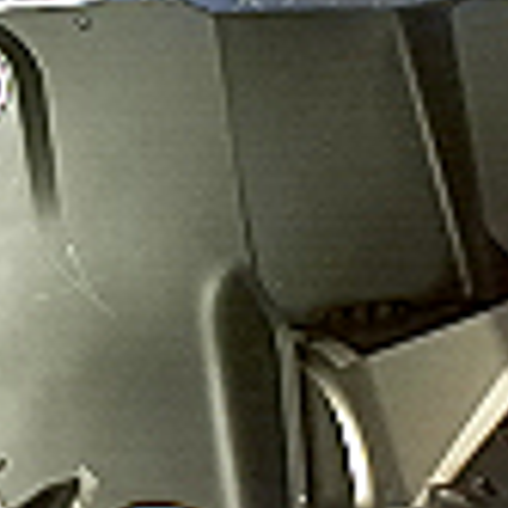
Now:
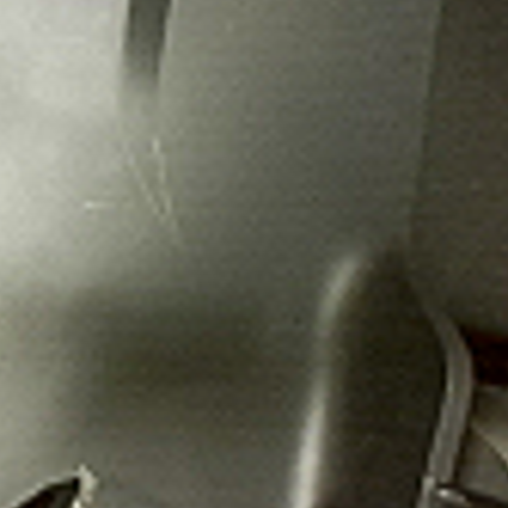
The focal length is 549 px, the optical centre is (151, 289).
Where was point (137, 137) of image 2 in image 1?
[56, 247]
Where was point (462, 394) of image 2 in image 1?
[292, 352]
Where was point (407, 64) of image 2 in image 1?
[217, 149]
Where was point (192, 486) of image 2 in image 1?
[153, 457]
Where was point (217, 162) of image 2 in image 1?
[111, 247]
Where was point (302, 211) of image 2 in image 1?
[175, 262]
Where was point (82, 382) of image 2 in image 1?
[63, 410]
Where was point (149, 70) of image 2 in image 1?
[52, 203]
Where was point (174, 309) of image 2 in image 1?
[109, 347]
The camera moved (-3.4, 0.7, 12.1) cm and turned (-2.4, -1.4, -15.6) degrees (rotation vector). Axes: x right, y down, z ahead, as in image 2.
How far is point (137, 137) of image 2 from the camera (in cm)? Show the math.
Match in image 1: (56, 247)
Lens distortion: small
Without the rotation = (56, 247) rotated by (2.4, 1.4, 15.6) degrees = (87, 202)
Disparity in y = 202 - 137 = 65 px
Pixels from centre = 202 - 289 = -87 px
Depth = (focal length × move down - pixels from centre × move ahead) / disparity = (549 × 0.7 - (-87) × 12.1) / 65 = (384.3 - (-1052.7)) / 65 = 1437 / 65 = 22.1 cm
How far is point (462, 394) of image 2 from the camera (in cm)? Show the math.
Match in image 1: (292, 352)
Lens distortion: small
Without the rotation = (292, 352) rotated by (2.4, 1.4, 15.6) degrees = (286, 367)
Disparity in x = 286 - 462 = -176 px
Pixels from centre = 286 - 151 = 135 px
Depth = (focal length × move right - pixels from centre × move ahead) / disparity = (549 × (-3.4) - 135 × 12.1) / (-176) = (-1866.6 - 1633.5) / (-176) = -3500.1 / (-176) = 19.9 cm
